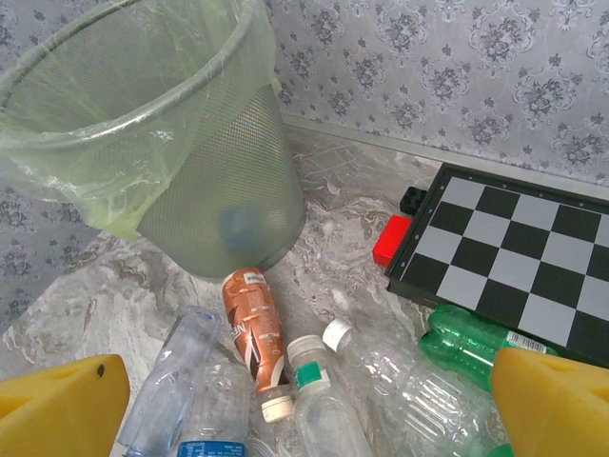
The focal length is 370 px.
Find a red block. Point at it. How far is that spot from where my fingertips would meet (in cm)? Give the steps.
Where the fingertips would meet: at (309, 369), depth ~ 9.3 cm
Red block: at (396, 228), depth ~ 45.5 cm
Forward = object depth - fingertip depth = 45.5 - 9.3 = 36.2 cm
Right of the fingertips ~ 11.0 cm
Down from the fingertips ~ -3.5 cm
Straight-line distance = sqrt(forward**2 + right**2 + down**2) = sqrt(36.2**2 + 11.0**2 + (-3.5)**2) = 38.0 cm
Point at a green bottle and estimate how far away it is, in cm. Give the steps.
Position in the image: (463, 343)
Edges: (472, 381), (497, 326)
Apparent size = sqrt((497 - 472)**2 + (381 - 326)**2) = 60 px
Real size ~ 5.5 cm
Depth = focal length * real size / apparent size = 370 * 5.5 / 60 = 33.9 cm
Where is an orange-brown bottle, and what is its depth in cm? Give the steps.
Position in the image: (252, 313)
Edges: (240, 269), (280, 419)
Apparent size = sqrt((280 - 240)**2 + (419 - 269)**2) = 155 px
Real size ~ 16.5 cm
Depth = focal length * real size / apparent size = 370 * 16.5 / 155 = 39.4 cm
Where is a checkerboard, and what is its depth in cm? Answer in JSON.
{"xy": [512, 251], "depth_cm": 39.3}
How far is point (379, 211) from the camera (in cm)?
51.6
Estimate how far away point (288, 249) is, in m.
0.51
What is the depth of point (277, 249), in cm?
49.1
